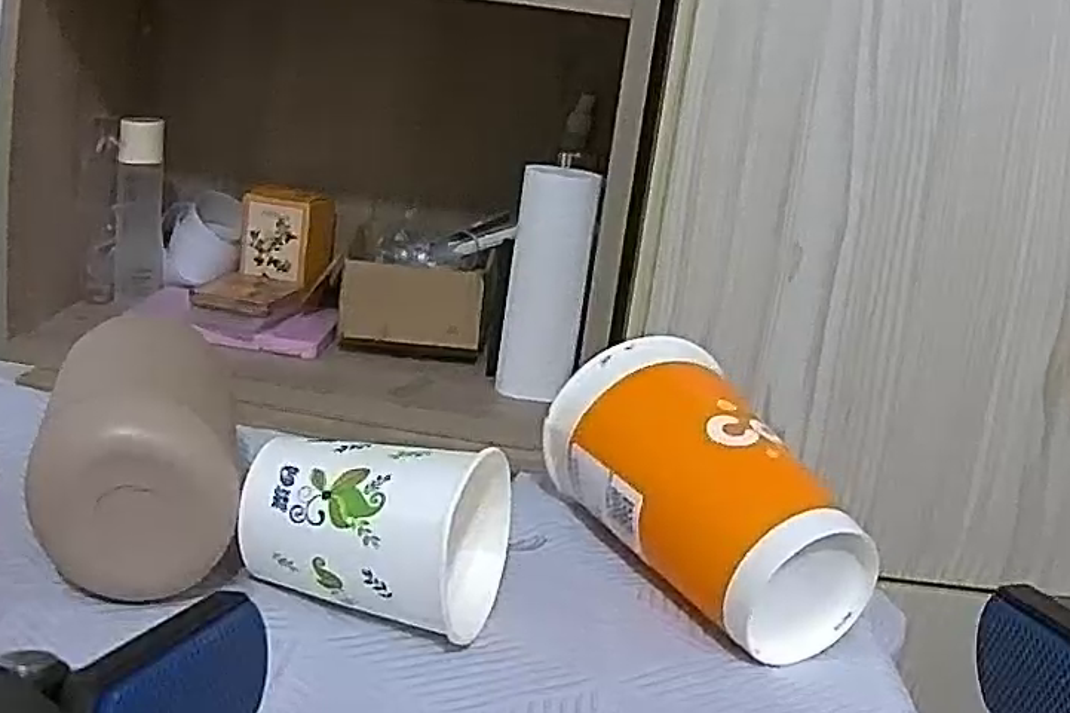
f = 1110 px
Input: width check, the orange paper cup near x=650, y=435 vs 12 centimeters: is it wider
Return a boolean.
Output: False
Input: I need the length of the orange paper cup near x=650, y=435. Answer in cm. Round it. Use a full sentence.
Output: At full length, the orange paper cup near x=650, y=435 measures close to 15 centimeters.
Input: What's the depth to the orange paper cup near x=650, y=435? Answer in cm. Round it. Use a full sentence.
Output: The camera sees the orange paper cup near x=650, y=435 at a depth of 43 centimeters.
